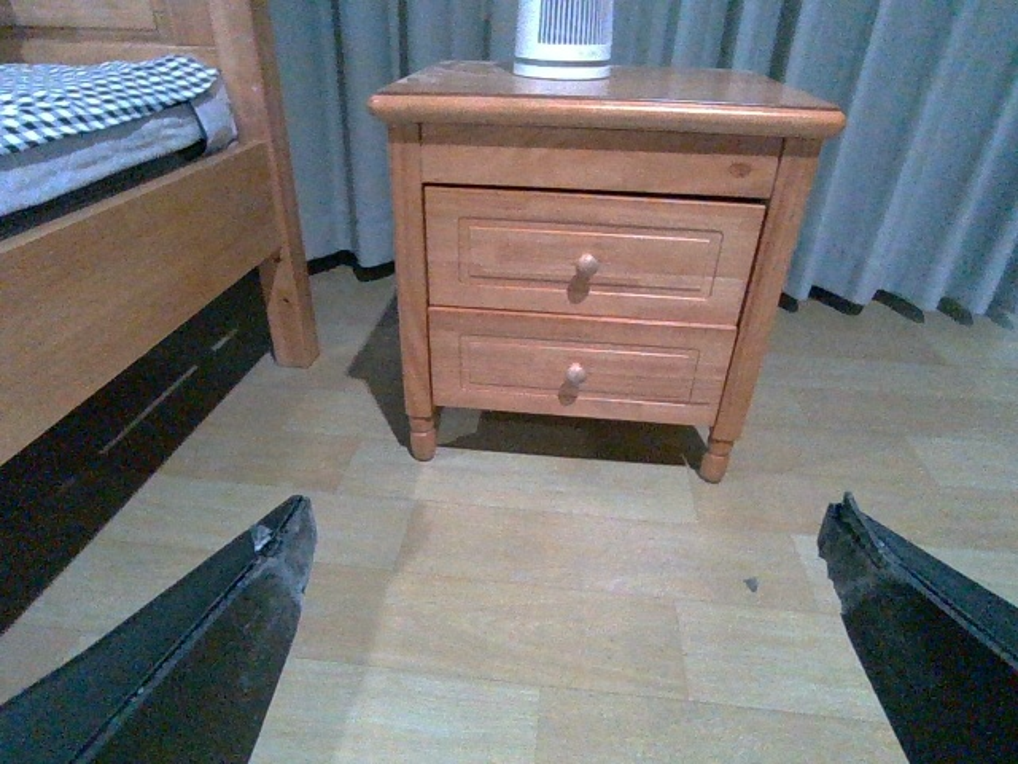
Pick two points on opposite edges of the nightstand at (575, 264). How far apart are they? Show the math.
Physical span ≈ 43.0 cm
Endpoints: (396, 251), (783, 281)
Span in pixels = sqrt((783 - 396)^2 + (281 - 251)^2) = 388 px
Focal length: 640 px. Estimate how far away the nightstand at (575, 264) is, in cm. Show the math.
Depth = focal length * physical span / span in pixels = 640 * 43.0 / 388 = 70.9 cm
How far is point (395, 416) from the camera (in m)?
1.01
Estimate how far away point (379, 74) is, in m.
1.10
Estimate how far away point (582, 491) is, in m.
0.87
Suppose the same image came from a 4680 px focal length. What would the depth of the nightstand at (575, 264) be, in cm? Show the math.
Depth = focal length * physical span / span in pixels = 4680 * 43.0 / 388 = 518.7 cm
